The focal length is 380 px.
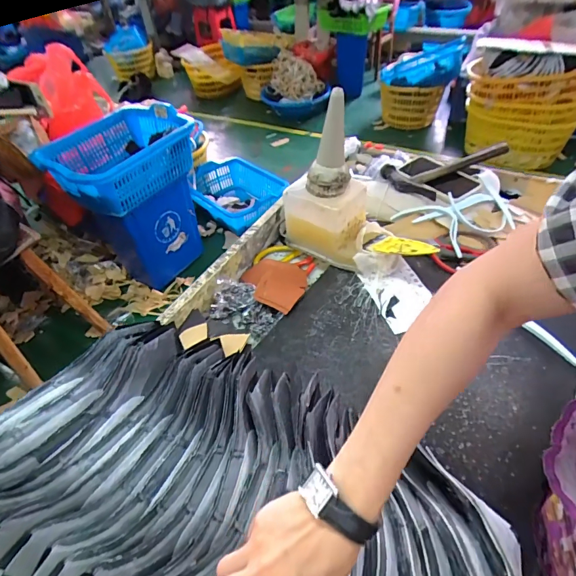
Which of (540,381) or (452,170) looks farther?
(452,170)

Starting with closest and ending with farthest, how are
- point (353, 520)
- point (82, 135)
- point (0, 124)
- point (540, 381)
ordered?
point (353, 520) → point (540, 381) → point (0, 124) → point (82, 135)

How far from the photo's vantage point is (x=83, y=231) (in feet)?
5.866

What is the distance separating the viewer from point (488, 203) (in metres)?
0.729

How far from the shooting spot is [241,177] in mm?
2362

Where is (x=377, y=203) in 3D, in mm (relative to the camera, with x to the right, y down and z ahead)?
(181, -172, 776)

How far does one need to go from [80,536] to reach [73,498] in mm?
35

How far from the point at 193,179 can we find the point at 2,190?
3.375 ft

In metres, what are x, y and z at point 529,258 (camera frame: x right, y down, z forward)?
(0.169, -0.021, 0.267)

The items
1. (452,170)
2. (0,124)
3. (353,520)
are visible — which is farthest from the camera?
(0,124)

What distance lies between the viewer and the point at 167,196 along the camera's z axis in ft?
5.123

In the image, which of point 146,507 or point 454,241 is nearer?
point 146,507

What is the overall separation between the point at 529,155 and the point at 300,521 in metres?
2.766

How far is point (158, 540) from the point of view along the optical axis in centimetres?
34.9

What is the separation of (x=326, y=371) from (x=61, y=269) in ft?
5.399

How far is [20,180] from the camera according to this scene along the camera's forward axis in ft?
4.911

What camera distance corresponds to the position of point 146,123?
160.2 cm

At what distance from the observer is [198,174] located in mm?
2223

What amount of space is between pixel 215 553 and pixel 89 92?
1715mm

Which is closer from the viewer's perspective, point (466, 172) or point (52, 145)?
point (466, 172)

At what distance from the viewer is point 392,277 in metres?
0.660

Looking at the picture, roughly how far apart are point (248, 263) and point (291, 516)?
0.488 metres

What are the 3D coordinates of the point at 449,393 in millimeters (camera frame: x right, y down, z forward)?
(125, 82, 298)
